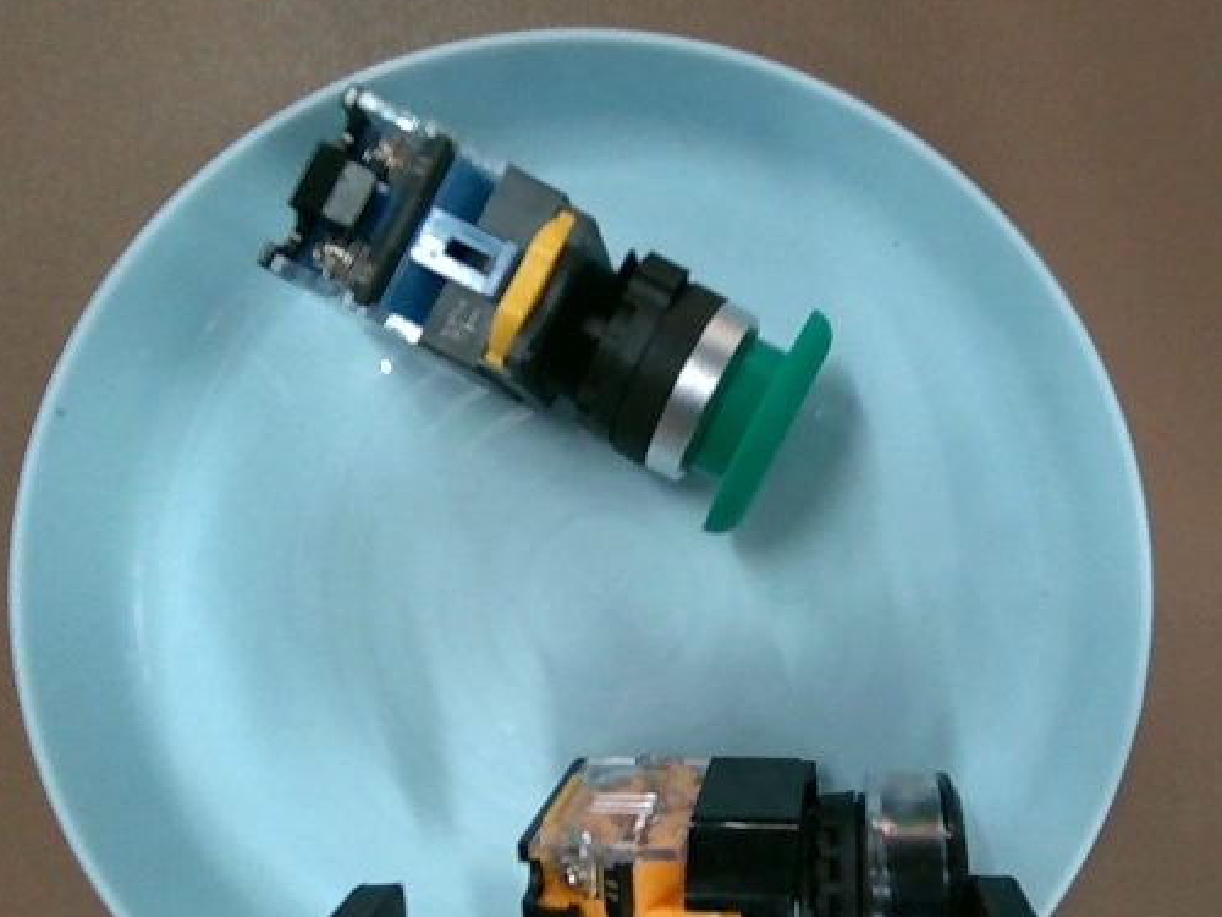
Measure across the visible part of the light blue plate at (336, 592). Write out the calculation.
True span: about 18.3 cm
Edge pixels: (13, 578), (1147, 569)
Span in pixels = sqrt((1147 - 13)^2 + (578 - 569)^2) = 1134 px
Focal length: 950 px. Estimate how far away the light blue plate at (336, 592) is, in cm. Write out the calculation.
Depth = focal length * true span / span in pixels = 950 * 18.3 / 1134 = 15.3 cm
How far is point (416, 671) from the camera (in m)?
0.169
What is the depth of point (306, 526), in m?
0.166
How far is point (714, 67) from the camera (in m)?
0.152
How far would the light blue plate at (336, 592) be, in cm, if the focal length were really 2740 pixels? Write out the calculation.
Depth = focal length * true span / span in pixels = 2740 * 18.3 / 1134 = 44.2 cm
